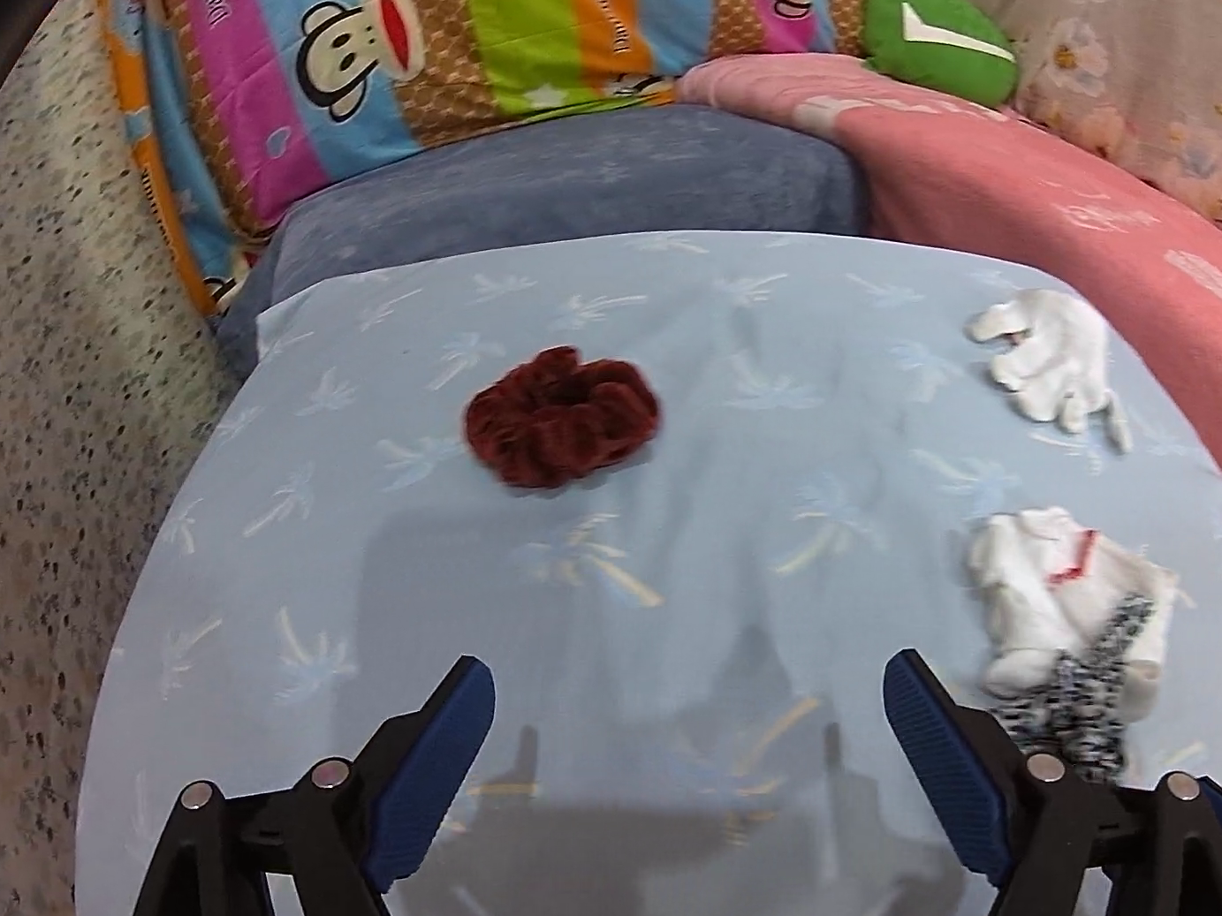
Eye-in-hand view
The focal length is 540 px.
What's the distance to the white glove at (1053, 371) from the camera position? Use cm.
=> 24.8
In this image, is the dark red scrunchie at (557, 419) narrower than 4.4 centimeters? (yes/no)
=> no
